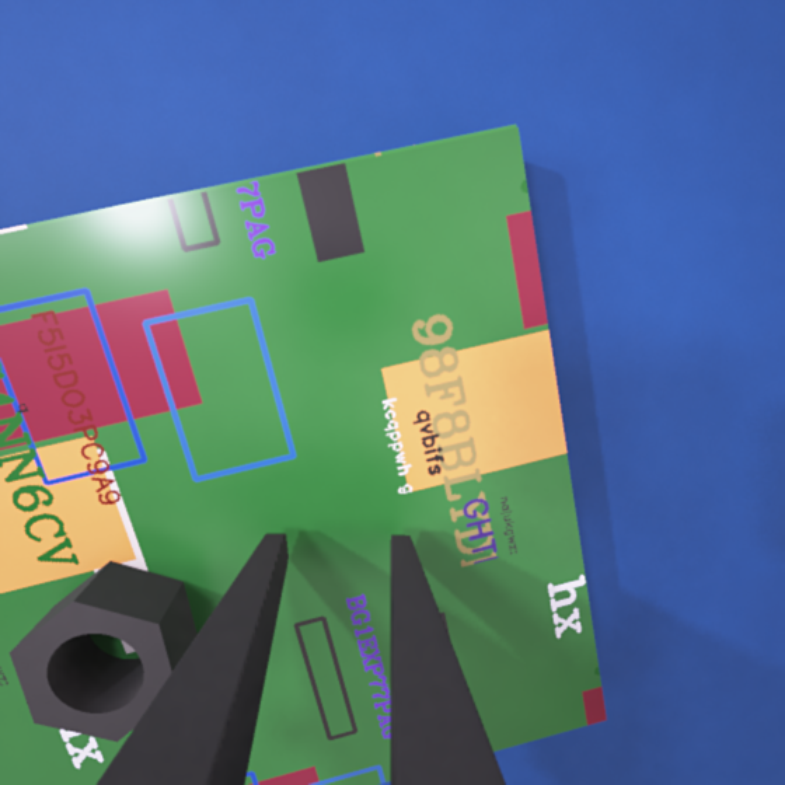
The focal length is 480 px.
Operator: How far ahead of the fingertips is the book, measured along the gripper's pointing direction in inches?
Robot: about 0.6 inches
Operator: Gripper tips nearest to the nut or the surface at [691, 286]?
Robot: the nut
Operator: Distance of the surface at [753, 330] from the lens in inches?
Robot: about 5.8 inches
